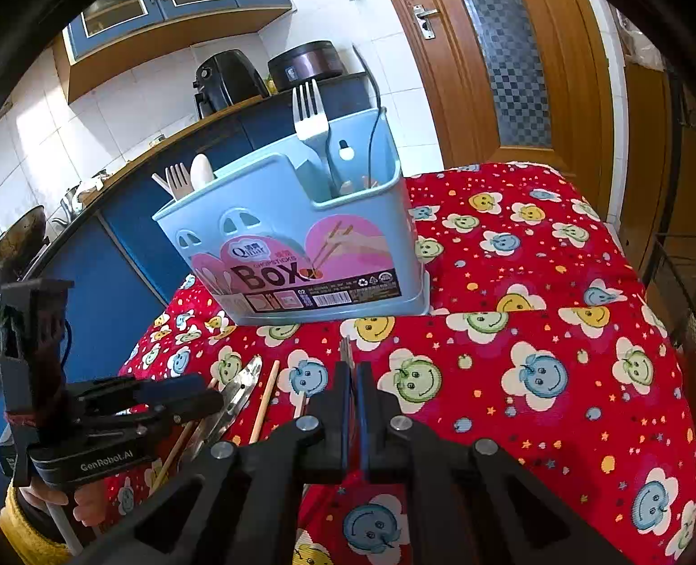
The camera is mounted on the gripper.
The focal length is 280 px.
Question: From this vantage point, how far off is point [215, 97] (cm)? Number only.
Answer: 76.7

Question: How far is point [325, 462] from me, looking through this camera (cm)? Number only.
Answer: 6.4

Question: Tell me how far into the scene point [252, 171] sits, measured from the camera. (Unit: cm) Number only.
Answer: 13.5

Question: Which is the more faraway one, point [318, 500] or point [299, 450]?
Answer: point [318, 500]

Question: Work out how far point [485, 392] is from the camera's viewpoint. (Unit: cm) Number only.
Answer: 12.7

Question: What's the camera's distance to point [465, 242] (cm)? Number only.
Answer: 24.1

